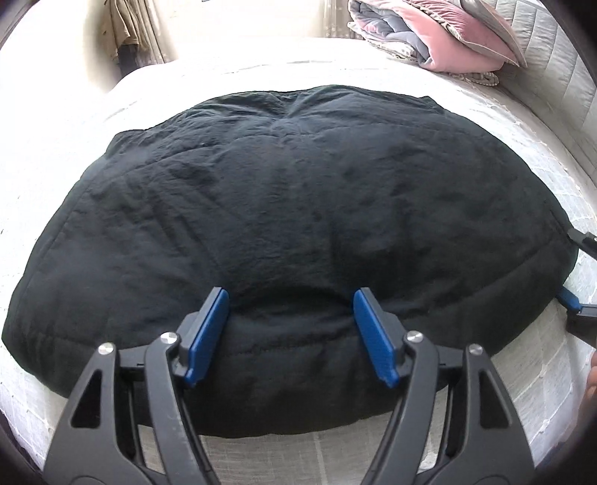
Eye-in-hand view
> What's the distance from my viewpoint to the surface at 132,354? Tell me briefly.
Estimated at 0.065 m.
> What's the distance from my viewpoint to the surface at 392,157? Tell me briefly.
Estimated at 0.188 m.
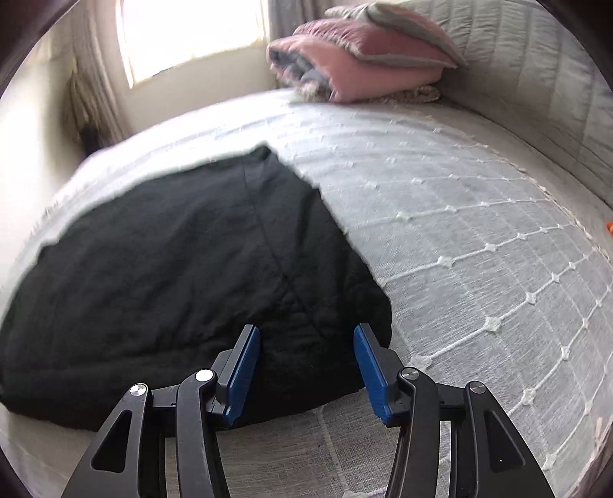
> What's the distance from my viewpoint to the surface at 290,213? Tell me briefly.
Estimated at 0.194 m.
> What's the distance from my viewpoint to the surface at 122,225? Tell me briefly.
Estimated at 0.224 m.
